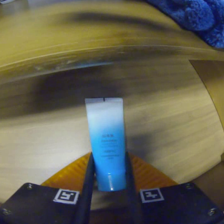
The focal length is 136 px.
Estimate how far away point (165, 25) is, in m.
0.083
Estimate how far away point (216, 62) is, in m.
0.164
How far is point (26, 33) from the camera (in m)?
0.066
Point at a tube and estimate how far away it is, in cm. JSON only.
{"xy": [106, 137], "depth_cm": 13.2}
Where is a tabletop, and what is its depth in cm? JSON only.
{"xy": [29, 42], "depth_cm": 6.2}
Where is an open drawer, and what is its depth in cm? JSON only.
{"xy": [8, 137], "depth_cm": 14.2}
